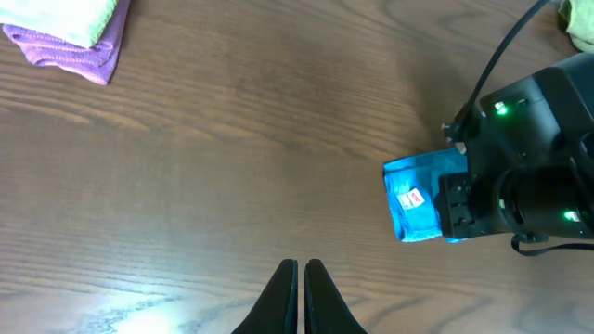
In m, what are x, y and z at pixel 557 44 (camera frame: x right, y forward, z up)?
(0.485, 0.561, 0.232)

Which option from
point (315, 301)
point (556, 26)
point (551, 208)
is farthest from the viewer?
point (556, 26)

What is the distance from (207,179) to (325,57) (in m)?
0.235

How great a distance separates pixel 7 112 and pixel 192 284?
0.267 metres

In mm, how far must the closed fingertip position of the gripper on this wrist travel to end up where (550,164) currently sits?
213

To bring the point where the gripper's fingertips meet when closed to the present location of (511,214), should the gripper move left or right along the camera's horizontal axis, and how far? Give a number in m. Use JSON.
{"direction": "right", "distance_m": 0.175}

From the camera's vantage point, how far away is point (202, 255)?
13.49 inches

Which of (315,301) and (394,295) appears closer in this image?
(315,301)

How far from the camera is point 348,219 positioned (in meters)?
0.396

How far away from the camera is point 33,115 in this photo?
32.0 cm

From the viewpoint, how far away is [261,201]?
0.369 meters

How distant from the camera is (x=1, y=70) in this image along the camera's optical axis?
1.048 feet

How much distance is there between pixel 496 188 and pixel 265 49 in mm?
314

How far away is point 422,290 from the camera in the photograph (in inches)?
16.04

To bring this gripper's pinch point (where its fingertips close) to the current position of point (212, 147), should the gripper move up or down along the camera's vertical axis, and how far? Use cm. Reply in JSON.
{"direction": "up", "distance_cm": 5.7}

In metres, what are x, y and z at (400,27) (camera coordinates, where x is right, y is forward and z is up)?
(0.159, 0.470, 0.219)

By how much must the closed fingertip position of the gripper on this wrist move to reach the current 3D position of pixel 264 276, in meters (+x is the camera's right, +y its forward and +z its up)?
(-0.040, 0.262, -0.095)

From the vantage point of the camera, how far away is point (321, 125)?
407mm

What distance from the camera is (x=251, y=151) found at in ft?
1.236

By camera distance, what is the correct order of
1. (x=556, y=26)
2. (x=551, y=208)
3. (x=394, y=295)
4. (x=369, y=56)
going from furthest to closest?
1. (x=556, y=26)
2. (x=369, y=56)
3. (x=394, y=295)
4. (x=551, y=208)

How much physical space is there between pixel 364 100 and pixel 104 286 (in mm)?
388

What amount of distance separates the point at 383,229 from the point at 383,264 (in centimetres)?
4.6

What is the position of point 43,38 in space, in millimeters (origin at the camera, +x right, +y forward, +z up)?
(-259, 301, 130)

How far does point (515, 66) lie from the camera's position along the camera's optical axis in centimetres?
52.3

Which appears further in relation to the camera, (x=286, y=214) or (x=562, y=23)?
(x=562, y=23)

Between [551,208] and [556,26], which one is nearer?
[551,208]

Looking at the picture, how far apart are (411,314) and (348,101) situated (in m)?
0.301
